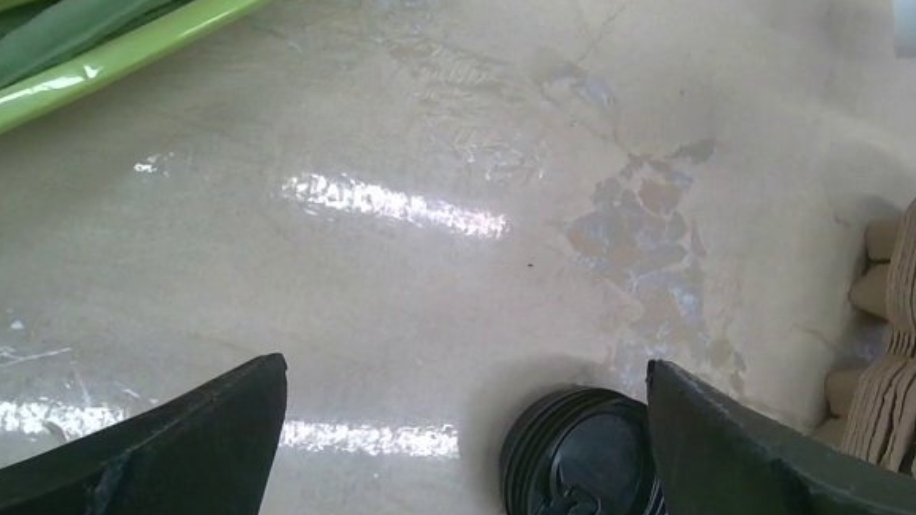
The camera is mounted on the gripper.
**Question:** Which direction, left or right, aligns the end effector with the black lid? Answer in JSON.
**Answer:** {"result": "right"}

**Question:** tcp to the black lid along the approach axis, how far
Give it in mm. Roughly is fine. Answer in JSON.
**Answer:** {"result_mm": 45}

